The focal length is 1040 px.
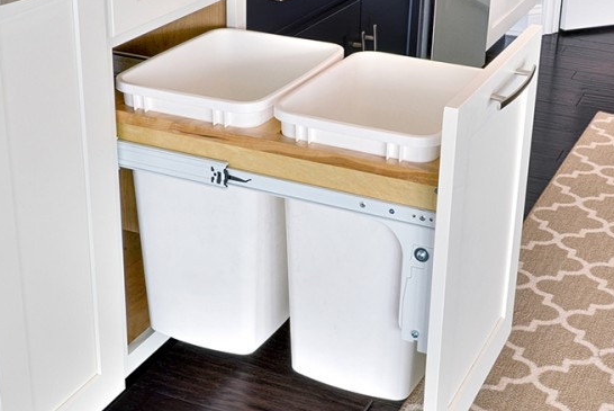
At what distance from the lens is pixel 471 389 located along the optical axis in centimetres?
173

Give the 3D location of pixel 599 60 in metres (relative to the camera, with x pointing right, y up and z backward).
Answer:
(1.07, 0.53, -3.80)

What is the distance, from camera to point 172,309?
1.81 m

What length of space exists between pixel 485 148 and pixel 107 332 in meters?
0.67

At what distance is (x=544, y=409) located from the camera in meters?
1.90

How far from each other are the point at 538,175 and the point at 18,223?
1760mm

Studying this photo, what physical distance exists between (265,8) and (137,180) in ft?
1.59

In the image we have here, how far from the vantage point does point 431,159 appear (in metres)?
1.46

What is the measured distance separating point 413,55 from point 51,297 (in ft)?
5.09

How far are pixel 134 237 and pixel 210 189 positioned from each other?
0.30 metres

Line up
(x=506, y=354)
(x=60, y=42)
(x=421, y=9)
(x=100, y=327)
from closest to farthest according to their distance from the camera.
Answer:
(x=60, y=42), (x=100, y=327), (x=506, y=354), (x=421, y=9)

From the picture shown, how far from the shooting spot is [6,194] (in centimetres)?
136

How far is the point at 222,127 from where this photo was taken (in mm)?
1546

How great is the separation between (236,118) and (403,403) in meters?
0.67

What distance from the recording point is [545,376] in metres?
1.99

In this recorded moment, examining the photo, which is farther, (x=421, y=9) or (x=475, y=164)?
(x=421, y=9)

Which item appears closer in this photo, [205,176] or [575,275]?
[205,176]

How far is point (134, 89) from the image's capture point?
62.4 inches

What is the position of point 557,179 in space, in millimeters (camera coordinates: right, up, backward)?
(668, 70, -2802)

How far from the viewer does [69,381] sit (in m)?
1.60

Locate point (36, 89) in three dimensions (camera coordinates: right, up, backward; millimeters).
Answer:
(-362, 155, -1373)

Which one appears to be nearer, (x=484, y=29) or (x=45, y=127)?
(x=45, y=127)

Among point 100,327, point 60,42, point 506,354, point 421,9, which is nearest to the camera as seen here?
point 60,42
